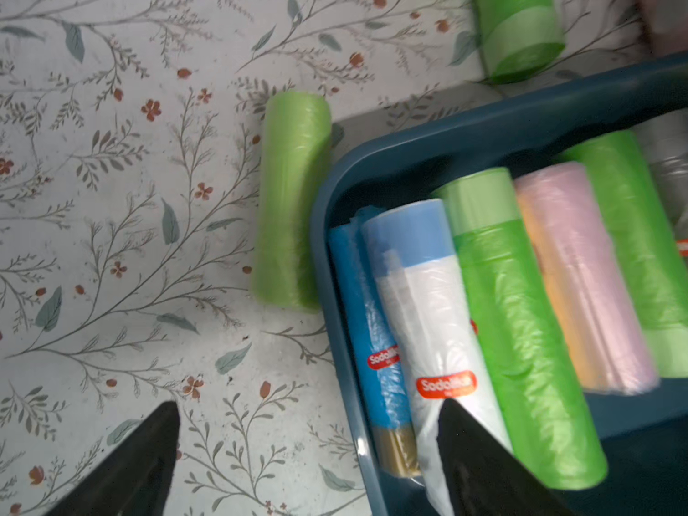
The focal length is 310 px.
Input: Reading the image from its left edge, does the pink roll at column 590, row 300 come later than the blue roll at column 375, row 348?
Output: yes
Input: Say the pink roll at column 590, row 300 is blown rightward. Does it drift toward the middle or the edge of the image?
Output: the edge
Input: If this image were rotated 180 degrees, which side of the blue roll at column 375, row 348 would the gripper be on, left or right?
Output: right
